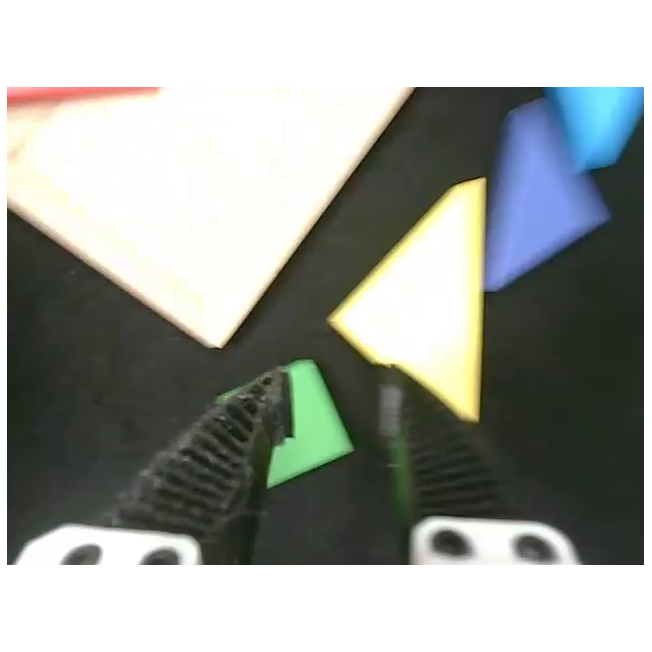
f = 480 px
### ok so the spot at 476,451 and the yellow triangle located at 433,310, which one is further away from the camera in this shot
The yellow triangle located at 433,310

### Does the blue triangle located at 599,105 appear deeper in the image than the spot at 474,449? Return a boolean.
True

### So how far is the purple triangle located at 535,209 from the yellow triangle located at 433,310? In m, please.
0.052 metres

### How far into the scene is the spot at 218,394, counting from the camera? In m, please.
0.175 metres

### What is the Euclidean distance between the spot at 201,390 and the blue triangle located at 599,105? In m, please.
0.177 metres

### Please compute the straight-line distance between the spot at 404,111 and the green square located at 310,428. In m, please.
0.117 metres

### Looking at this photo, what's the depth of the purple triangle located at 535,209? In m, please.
0.180 metres

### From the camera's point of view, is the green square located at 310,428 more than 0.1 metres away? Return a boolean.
True

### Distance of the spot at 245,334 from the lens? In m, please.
0.173 metres

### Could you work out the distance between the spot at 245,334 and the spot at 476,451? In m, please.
0.097 metres

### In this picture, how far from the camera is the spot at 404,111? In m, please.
0.171 metres

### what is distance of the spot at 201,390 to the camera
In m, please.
0.174 metres

